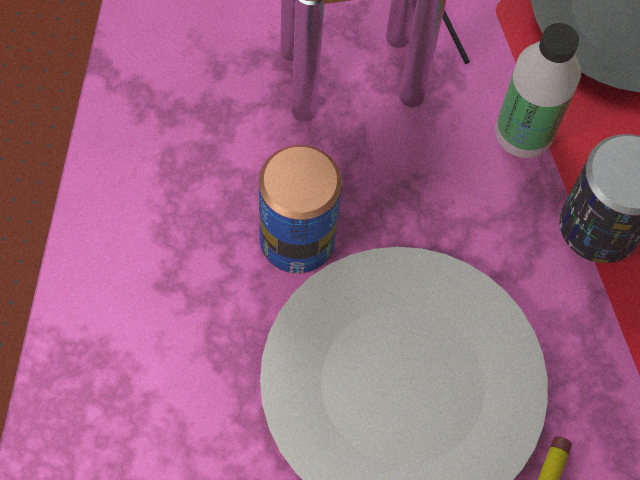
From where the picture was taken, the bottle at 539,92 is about 1.04 meters away.
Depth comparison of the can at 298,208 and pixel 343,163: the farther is pixel 343,163.
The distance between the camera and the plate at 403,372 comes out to 1.05 meters.
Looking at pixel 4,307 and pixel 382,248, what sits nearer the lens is pixel 382,248.
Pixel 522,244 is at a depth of 1.10 meters.
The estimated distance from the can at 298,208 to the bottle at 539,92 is 0.23 meters.
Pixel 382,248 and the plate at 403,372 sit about 0.11 meters from each other.
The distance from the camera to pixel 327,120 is 1.15 meters.
